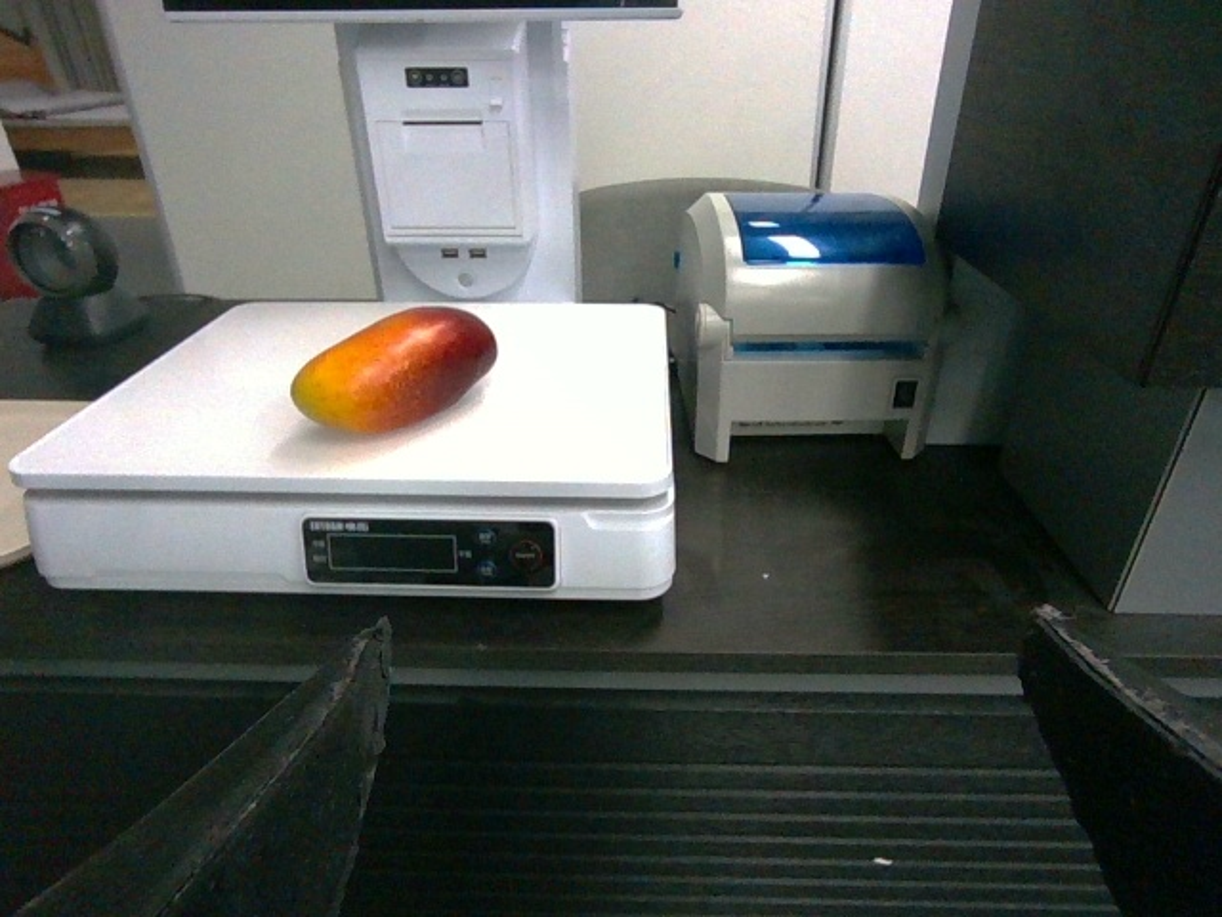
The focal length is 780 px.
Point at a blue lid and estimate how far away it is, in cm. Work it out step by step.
Position in the image: (787, 228)
Edges: (739, 229), (915, 229)
Size in pixels = 915 − 739 = 176 px
Real size ≈ 12.1 cm
Depth = focal length × real size / size in pixels = 780 × 12.1 / 176 = 53.6 cm
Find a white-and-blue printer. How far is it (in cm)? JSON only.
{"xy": [812, 291], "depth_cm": 51.1}
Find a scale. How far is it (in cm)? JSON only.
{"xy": [188, 482], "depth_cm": 38.9}
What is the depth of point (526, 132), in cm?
60.5
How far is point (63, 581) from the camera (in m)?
0.416
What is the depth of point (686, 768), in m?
0.441
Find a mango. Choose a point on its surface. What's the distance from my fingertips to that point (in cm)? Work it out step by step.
Where the fingertips would meet: at (693, 650), depth ≈ 10.1 cm
Mango: at (405, 367), depth ≈ 40.7 cm
Ahead = object depth − fingertip depth = 40.7 − 10.1 = 30.6 cm
Right of the fingertips ≈ -12.4 cm
Down from the fingertips ≈ -8.0 cm
Straight-line distance = √(ahead² + right² + down²) = √(30.6² + (-12.4)² + (-8.0)²) = 34.0 cm
